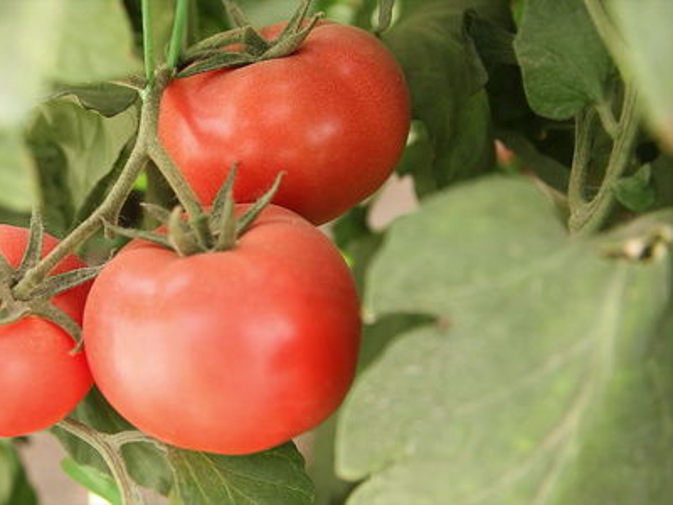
The length of the green stem at (118, 189) is about 7.9 cm.
Width-wise, the ripe tomato at (226, 337) comes in at 7.3 cm.
The estimate for the length of the tomato calyx at (204, 224) is 4.7 cm.
The camera sees the tomato calyx at (204, 224) at a depth of 38.1 cm.
